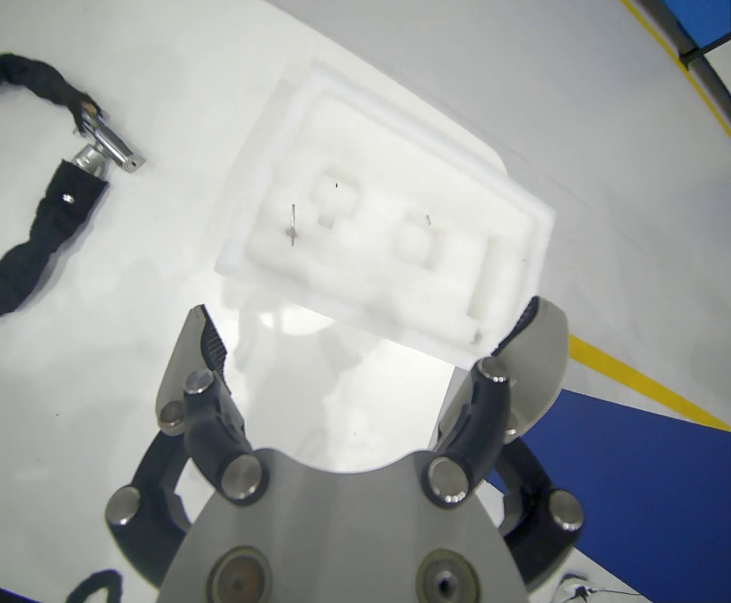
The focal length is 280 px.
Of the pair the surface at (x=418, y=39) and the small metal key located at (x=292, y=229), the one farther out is the surface at (x=418, y=39).
